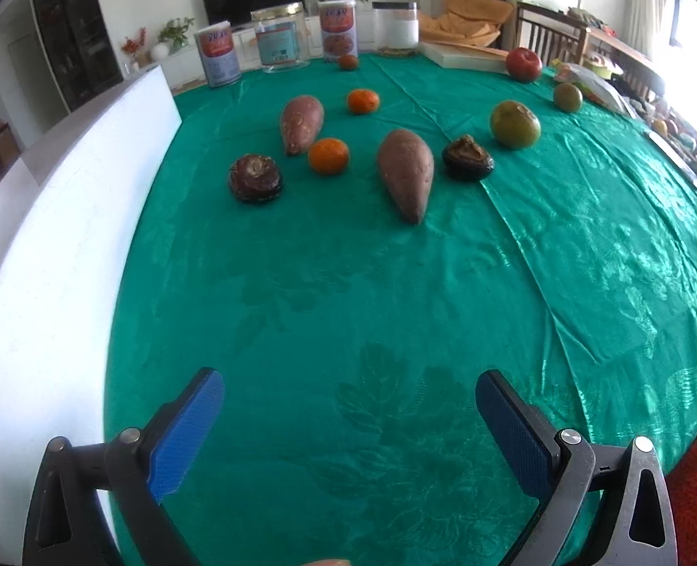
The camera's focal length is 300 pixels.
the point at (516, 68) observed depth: 354 mm
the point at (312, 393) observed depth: 135 mm
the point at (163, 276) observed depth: 181 mm
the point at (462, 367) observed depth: 136 mm
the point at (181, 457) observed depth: 70 mm
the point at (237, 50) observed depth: 440 mm
